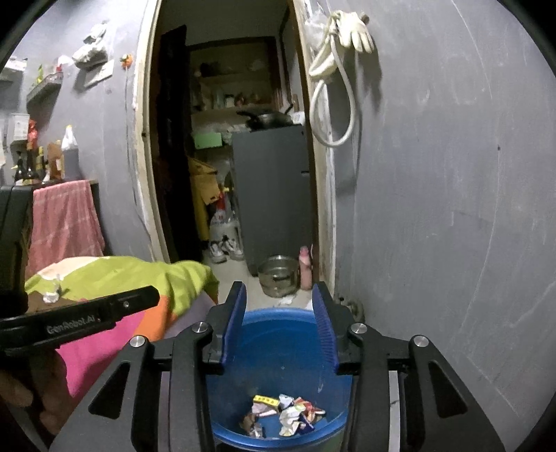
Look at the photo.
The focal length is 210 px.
What is the depth value of the steel bowl? (Unit: m)
Answer:
1.078
What is the depth value of the basin? (Unit: m)
Answer:
0.369
What is the depth value of the dark grey cabinet? (Unit: m)
Answer:
1.157
What is the depth value of the small pink bottle? (Unit: m)
Answer:
1.082
